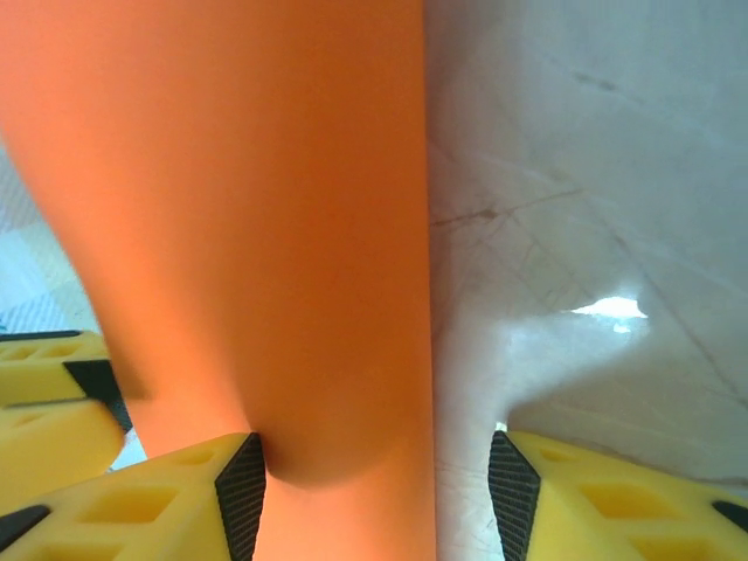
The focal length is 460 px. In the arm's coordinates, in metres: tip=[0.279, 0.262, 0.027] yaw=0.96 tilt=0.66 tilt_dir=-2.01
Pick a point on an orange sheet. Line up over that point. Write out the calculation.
Orange sheet: pixel (219, 157)
Where the gripper would land: (390, 439)
Gap right in the image: about -0.031 m
Gap up in the image: about 0.056 m
Image right, in the arm's axes = (cos(yaw), sin(yaw)) = (cos(0.96), sin(0.96)) = (0.574, 0.819)
Image up, in the arm's axes = (-sin(yaw), cos(yaw)) = (-0.819, 0.574)
Move = gap right * image right + gap up * image up = -0.031 * (0.574, 0.819) + 0.056 * (-0.819, 0.574) = (-0.064, 0.007) m
Goal = tip + move = (0.279, 0.262) + (-0.064, 0.007) = (0.215, 0.269) m
Distance to move = sqrt((-0.064)^2 + 0.007^2) = 0.064 m
Lined up before moving (within 0.02 m)? 0.064 >= 0.02, so no
